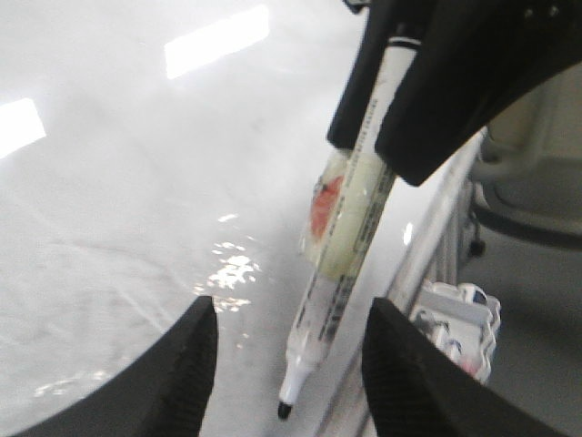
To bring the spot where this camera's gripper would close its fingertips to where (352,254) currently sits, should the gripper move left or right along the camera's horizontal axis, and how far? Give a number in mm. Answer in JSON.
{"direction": "right", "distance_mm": 22}

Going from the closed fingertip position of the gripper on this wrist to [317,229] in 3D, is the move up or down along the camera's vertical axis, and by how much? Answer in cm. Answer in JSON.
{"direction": "up", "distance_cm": 2.2}

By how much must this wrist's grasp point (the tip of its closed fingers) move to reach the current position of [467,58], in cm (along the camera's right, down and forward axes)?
(5.3, -7.6, 2.0)

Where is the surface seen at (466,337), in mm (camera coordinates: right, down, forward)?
(192, 150, 496)

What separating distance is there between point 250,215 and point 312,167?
7.8cm

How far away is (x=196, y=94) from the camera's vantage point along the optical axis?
28.1 centimetres

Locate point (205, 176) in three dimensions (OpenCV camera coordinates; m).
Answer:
(-0.049, -0.013, 0.251)

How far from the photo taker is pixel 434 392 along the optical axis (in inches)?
2.87

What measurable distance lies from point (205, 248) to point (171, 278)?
0.025m

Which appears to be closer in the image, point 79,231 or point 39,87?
point 79,231

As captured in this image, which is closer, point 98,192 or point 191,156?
point 98,192

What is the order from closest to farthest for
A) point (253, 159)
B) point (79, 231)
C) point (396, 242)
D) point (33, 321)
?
point (33, 321), point (79, 231), point (253, 159), point (396, 242)

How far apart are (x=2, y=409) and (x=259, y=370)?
0.103 metres

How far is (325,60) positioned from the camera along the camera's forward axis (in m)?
0.408

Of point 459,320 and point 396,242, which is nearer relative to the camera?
point 396,242

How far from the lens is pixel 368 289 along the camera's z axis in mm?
289

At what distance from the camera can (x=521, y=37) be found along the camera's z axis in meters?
0.141

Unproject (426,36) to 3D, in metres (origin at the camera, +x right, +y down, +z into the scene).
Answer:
(0.042, -0.051, 0.142)

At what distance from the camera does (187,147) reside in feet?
0.833

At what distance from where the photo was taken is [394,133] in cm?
13.8

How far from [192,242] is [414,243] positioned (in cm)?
19.0

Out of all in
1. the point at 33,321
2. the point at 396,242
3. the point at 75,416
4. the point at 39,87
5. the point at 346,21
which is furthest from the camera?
the point at 346,21

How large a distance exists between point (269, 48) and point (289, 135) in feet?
0.286

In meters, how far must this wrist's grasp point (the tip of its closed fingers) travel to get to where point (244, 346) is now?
0.106

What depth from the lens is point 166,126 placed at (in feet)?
0.828

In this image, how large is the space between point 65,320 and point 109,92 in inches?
4.85

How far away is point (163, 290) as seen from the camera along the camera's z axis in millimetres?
203
